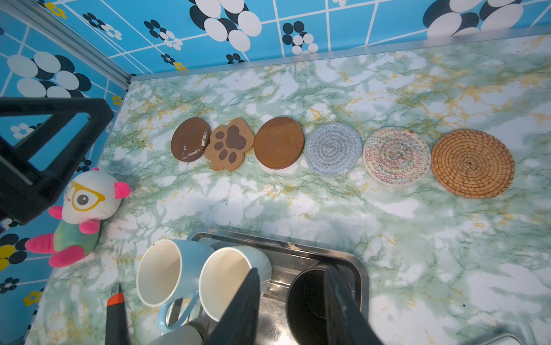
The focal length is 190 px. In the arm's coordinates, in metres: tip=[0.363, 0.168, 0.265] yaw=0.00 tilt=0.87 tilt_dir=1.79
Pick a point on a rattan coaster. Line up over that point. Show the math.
Rattan coaster: at (473, 163)
Spot straight below the gripper: (323, 259)
Gap right in the picture ≈ 0.243 m
Gap up in the picture ≈ 0.136 m
Picture right, in the arm's axes = (cos(yaw), sin(yaw)) = (cos(0.00), sin(0.00)) = (1.000, 0.000)
Picture up, in the arm's axes = (-sin(yaw), cos(yaw)) = (0.000, 1.000)
Move = gap right * picture right + gap up * picture up = 0.243 * (1.000, 0.000) + 0.136 * (0.000, 1.000) = (0.243, 0.136) m
New position = tip + move = (0.363, 0.168) + (0.243, 0.136) = (0.606, 0.304) m
Length of the move = sqrt(0.243^2 + 0.136^2) = 0.278 m
Lined up before the move (within 0.02 m)? 0.278 >= 0.02, so no
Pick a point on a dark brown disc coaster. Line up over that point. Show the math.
Dark brown disc coaster: at (280, 137)
Spot straight below the gripper: (323, 259)
Gap right in the picture ≈ -0.076 m
Gap up in the picture ≈ 0.220 m
Picture right, in the arm's axes = (cos(yaw), sin(yaw)) = (cos(0.00), sin(0.00)) = (1.000, 0.000)
Picture up, in the arm's axes = (-sin(yaw), cos(yaw)) = (0.000, 1.000)
Move = gap right * picture right + gap up * picture up = -0.076 * (1.000, 0.000) + 0.220 * (0.000, 1.000) = (-0.076, 0.220) m
New position = tip + move = (0.363, 0.168) + (-0.076, 0.220) = (0.287, 0.388) m
Length of the move = sqrt((-0.076)^2 + 0.220^2) = 0.233 m
Lined up before the move (within 0.02 m)? 0.233 >= 0.02, so no
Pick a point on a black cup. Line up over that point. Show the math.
Black cup: at (305, 306)
Spot straight below the gripper: (323, 259)
Gap right in the picture ≈ -0.030 m
Gap up in the picture ≈ -0.061 m
Picture right, in the arm's axes = (cos(yaw), sin(yaw)) = (cos(0.00), sin(0.00)) = (1.000, 0.000)
Picture up, in the arm's axes = (-sin(yaw), cos(yaw)) = (0.000, 1.000)
Move = gap right * picture right + gap up * picture up = -0.030 * (1.000, 0.000) + (-0.061) * (0.000, 1.000) = (-0.030, -0.061) m
New position = tip + move = (0.363, 0.168) + (-0.030, -0.061) = (0.333, 0.107) m
Length of the move = sqrt((-0.030)^2 + (-0.061)^2) = 0.068 m
Lined up before the move (within 0.02 m)? 0.068 >= 0.02, so no
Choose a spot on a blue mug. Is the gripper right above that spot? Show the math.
Blue mug: at (173, 261)
Spot straight below the gripper: (323, 259)
Gap right in the picture ≈ -0.260 m
Gap up in the picture ≈ -0.008 m
Picture right, in the arm's axes = (cos(yaw), sin(yaw)) = (cos(0.00), sin(0.00)) = (1.000, 0.000)
Picture up, in the arm's axes = (-sin(yaw), cos(yaw)) = (0.000, 1.000)
Move = gap right * picture right + gap up * picture up = -0.260 * (1.000, 0.000) + (-0.008) * (0.000, 1.000) = (-0.260, -0.008) m
New position = tip + move = (0.363, 0.168) + (-0.260, -0.008) = (0.103, 0.160) m
Length of the move = sqrt((-0.260)^2 + (-0.008)^2) = 0.260 m
Lined up (within 0.02 m)? 0.260 >= 0.02, so no
